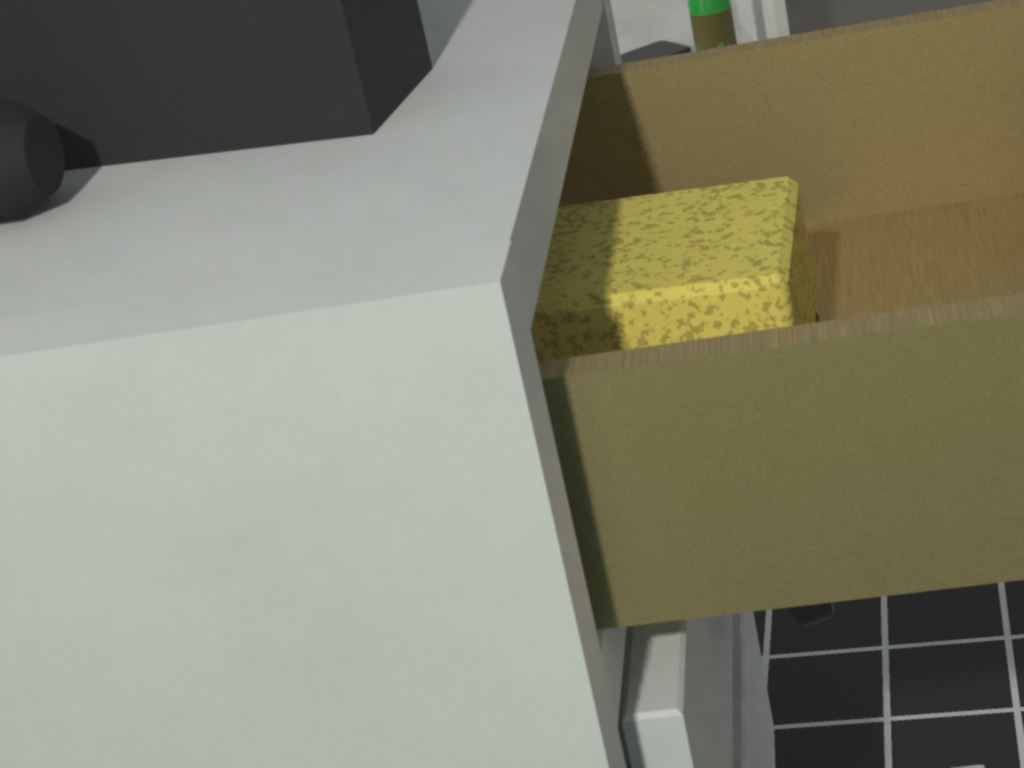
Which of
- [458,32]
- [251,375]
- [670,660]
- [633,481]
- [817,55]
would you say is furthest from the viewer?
[817,55]

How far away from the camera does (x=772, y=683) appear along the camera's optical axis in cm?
81.6

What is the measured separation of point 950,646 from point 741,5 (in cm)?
174.6

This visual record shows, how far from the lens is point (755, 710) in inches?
21.68

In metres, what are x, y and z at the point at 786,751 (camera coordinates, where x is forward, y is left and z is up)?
(0.772, -0.109, -0.146)

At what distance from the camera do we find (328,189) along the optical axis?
1.229ft

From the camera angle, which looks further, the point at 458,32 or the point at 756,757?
the point at 756,757

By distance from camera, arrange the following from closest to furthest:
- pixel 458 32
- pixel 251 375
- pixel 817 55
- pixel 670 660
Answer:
pixel 251 375
pixel 670 660
pixel 458 32
pixel 817 55

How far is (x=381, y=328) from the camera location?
0.318m

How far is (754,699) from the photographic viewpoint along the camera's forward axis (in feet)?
1.813

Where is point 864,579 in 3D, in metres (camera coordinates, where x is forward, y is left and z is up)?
(0.362, -0.065, -0.036)

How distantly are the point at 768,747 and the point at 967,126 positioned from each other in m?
0.193

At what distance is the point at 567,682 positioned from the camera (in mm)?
345

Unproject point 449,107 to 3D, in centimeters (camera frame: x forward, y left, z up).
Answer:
(40.8, 1.3, 5.8)

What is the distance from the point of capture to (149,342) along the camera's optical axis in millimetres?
323

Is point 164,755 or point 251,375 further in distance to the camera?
point 164,755

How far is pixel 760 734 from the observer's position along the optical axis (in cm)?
55.6

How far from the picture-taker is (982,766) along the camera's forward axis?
1.999 feet

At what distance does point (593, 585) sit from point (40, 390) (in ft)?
0.358

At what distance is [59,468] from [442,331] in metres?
0.073

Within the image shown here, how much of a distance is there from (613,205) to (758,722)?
6.97 inches

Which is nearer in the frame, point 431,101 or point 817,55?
point 431,101

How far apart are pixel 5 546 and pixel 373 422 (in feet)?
0.238
